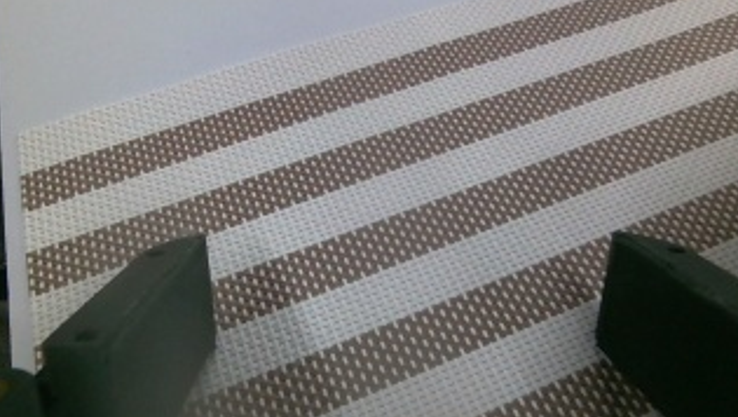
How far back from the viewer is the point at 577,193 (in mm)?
120

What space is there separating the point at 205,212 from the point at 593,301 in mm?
88

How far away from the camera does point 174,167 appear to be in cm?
12.4

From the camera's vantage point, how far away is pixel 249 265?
111 mm

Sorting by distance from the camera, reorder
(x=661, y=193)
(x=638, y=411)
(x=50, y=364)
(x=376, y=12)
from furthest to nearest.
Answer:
1. (x=376, y=12)
2. (x=661, y=193)
3. (x=638, y=411)
4. (x=50, y=364)

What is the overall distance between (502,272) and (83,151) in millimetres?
107

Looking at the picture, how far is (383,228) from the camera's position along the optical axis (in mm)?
116

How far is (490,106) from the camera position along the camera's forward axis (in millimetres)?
133

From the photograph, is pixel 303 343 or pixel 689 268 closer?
pixel 689 268

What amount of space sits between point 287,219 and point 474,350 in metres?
0.050

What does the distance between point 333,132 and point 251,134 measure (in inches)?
0.82

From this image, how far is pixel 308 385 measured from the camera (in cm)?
9.8

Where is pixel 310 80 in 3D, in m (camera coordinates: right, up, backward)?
(-0.016, 0.034, -0.139)

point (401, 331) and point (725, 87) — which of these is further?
point (725, 87)

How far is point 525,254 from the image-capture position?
4.41 inches

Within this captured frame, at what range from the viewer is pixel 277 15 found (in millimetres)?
153

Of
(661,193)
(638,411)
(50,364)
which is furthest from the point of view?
(661,193)

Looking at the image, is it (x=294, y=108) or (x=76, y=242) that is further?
(x=294, y=108)

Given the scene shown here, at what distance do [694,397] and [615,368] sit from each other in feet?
0.101

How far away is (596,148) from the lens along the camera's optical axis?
0.126 meters

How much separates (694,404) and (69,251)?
0.122m

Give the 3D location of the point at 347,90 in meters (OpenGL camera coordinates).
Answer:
(-0.006, 0.031, -0.137)

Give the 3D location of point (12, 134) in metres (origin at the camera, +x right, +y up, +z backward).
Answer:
(-0.093, 0.019, -0.131)
